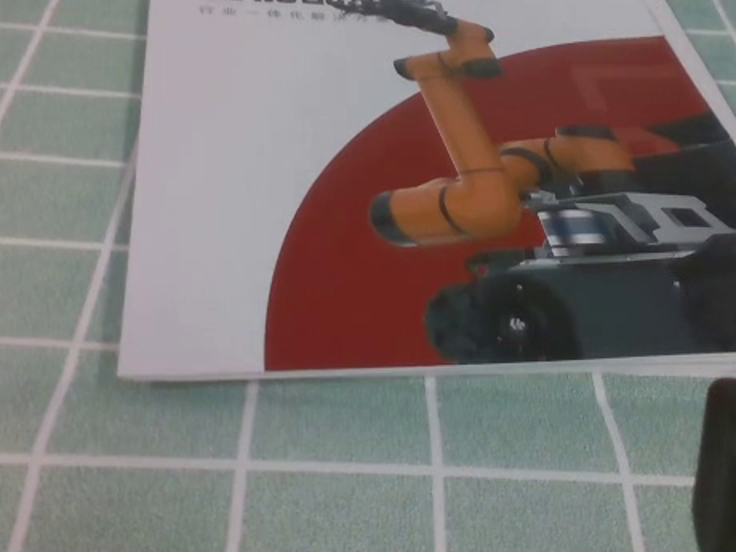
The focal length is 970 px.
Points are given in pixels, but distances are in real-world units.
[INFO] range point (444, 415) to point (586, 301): 6.4 centimetres.
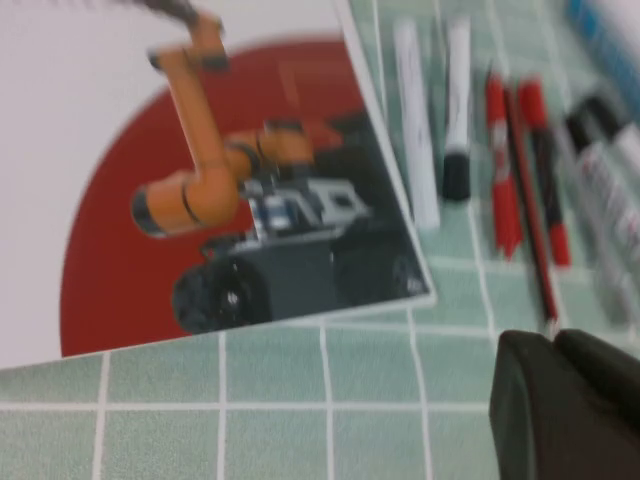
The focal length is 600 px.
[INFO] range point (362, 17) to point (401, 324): 19.9 centimetres.
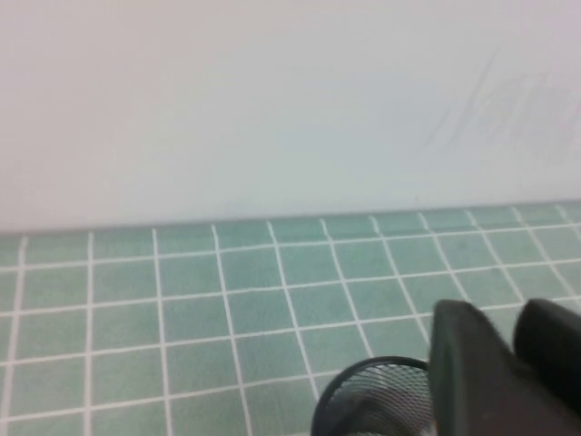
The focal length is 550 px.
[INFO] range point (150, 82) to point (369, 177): 21.0 centimetres.
